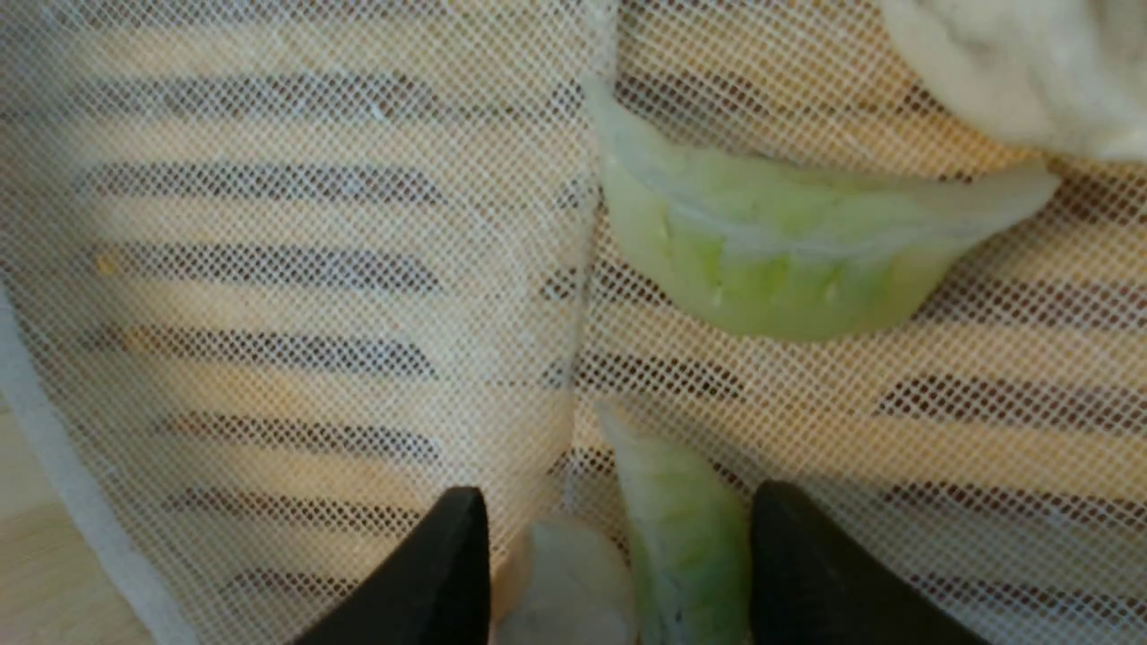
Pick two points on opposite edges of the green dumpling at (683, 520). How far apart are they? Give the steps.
Real size ~ 1.8 cm
Edge pixels: (628, 531), (748, 508)
Apparent size = sqrt((748 - 628)**2 + (531 - 508)**2) = 122 px
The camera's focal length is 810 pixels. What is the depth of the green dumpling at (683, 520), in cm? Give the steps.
Distance from the camera = focal length * real size / apparent size = 810 * 1.8 / 122 = 12.0 cm
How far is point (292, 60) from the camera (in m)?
0.125
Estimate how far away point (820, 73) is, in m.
0.106
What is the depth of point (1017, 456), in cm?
10.9
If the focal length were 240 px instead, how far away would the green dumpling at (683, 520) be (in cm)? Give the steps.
Distance from the camera = focal length * real size / apparent size = 240 * 1.8 / 122 = 3.5 cm
